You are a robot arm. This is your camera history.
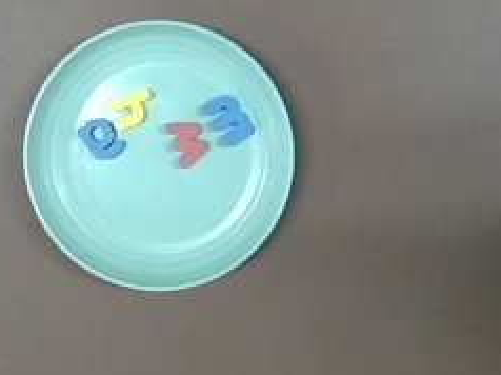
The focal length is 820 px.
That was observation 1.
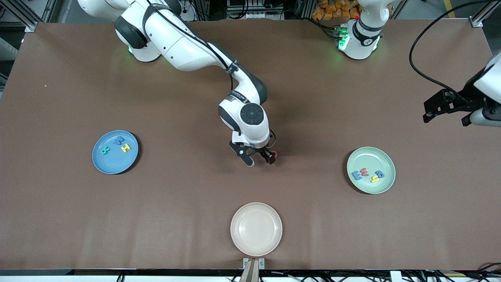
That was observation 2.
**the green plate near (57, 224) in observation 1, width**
0.202 meters

